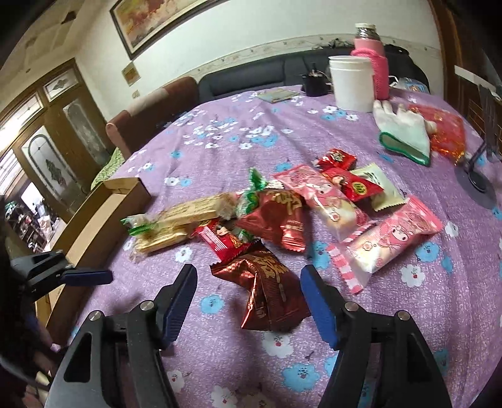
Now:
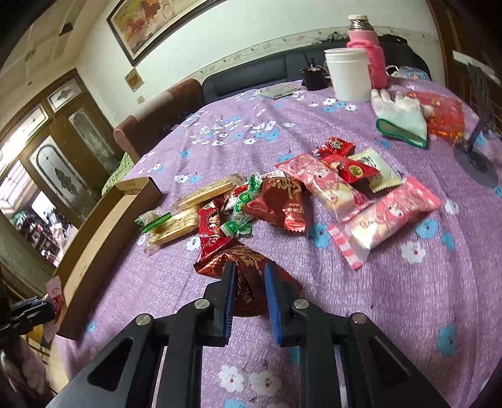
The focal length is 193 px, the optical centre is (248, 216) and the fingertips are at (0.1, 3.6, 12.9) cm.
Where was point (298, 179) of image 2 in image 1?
[298, 193]
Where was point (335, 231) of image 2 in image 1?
[335, 252]
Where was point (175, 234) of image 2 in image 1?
[164, 243]
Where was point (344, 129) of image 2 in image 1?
[346, 140]
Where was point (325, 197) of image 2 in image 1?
[327, 215]
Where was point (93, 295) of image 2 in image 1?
[77, 300]
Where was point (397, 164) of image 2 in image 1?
[400, 182]
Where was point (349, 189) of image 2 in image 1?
[352, 207]
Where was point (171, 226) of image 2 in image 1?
[159, 233]
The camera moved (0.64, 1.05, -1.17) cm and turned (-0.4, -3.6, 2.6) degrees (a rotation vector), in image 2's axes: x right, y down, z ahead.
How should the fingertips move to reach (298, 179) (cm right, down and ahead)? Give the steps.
Match in image 1: (298, 193)
Lens distortion: small
Corrected for the turn = (298, 193) rotated by (0.4, 3.6, -2.6) degrees = (310, 189)
Shift in x = 310 − 298 = 12 px
Pixels from centre = 310 − 248 = 62 px
Depth = (focal length × move right − pixels from centre × move ahead) ÷ shift = (193 × 0.64 − 62 × (-1.17)) ÷ 12 = (123.52 − (-72.54)) ÷ 12 = 196.06 ÷ 12 = 16.3 cm
Right of the camera ≈ 4.4 cm
Down from the camera ≈ -3.2 cm
From the fingertips = (right, down, depth) − fingertips = (4.4, -3.2, 16.3) − (0.1, 3.6, 12.9) = (4.3, -6.8, 3.4) cm
Between the fingers? no
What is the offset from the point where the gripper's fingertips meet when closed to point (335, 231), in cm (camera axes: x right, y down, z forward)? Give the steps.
Match in image 1: (335, 252)
Lens distortion: too large to triangulate
Depth ≈ 13.8 cm
Right of the camera ≈ 6.7 cm
Down from the camera ≈ 1.2 cm
From the fingertips = (right, down, depth) − fingertips = (6.7, 1.2, 13.8) − (0.1, 3.6, 12.9) = (6.6, -2.4, 0.9) cm
Between the fingers? no
